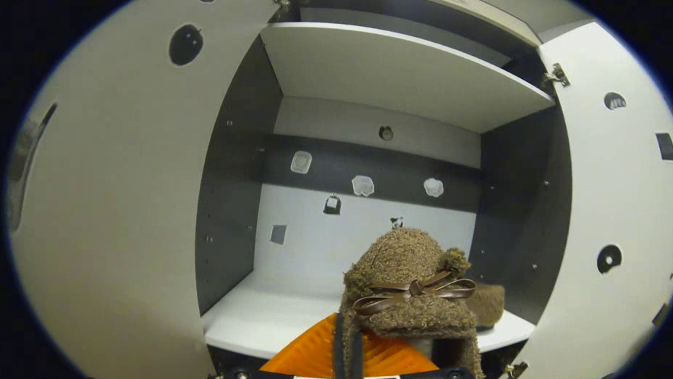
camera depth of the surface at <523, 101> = 289 millimetres
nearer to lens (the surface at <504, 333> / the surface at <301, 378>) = The surface at <301, 378>
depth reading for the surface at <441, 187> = 469 millimetres
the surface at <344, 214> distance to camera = 459 millimetres
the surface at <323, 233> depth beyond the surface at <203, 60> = 318 millimetres
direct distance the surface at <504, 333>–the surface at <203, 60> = 501 millimetres
